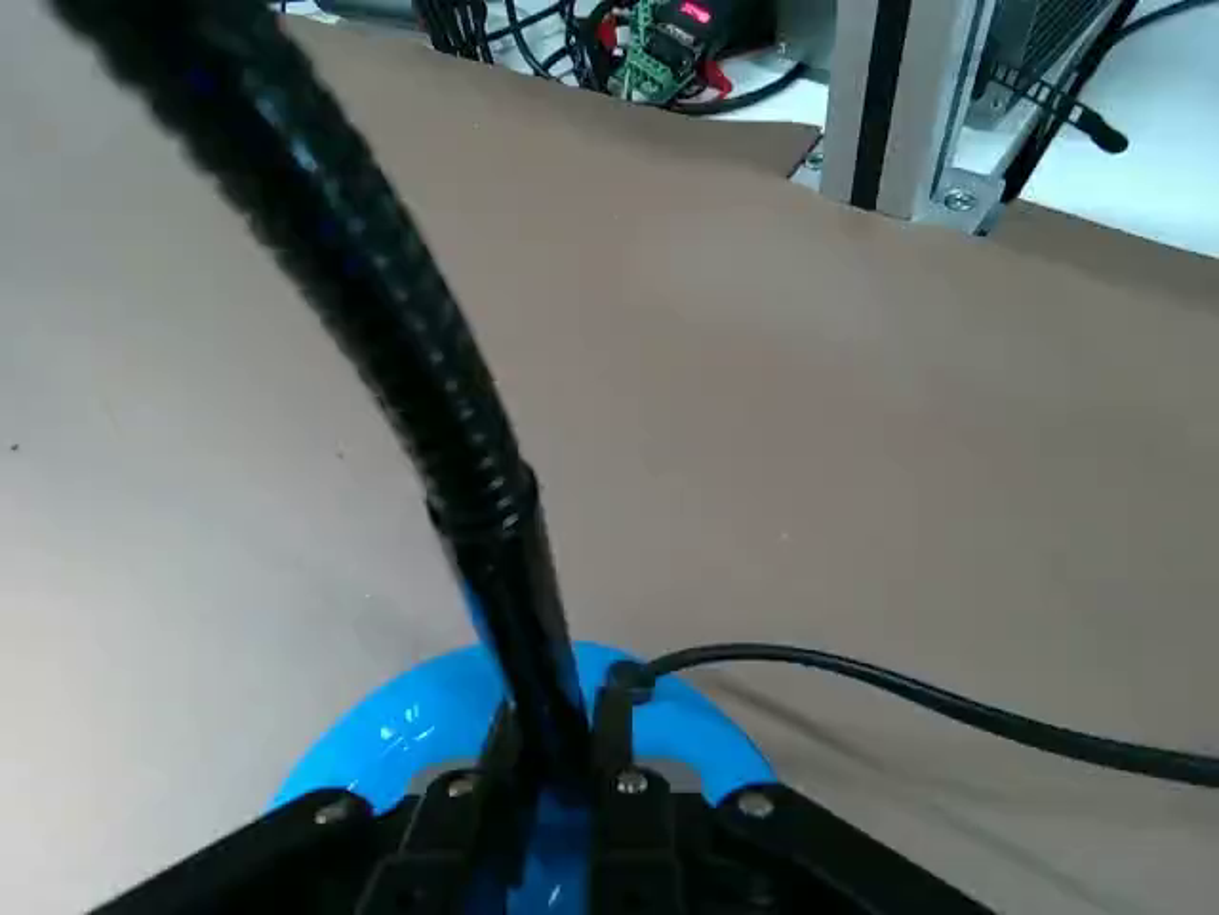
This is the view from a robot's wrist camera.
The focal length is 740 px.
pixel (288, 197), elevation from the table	172 millimeters
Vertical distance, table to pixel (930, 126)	44 millimeters
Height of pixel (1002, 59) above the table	22 millimeters
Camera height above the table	198 millimeters
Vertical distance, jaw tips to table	42 millimeters
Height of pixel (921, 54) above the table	68 millimeters
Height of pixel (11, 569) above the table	0 millimeters
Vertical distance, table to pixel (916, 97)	54 millimeters
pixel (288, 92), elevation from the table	177 millimeters
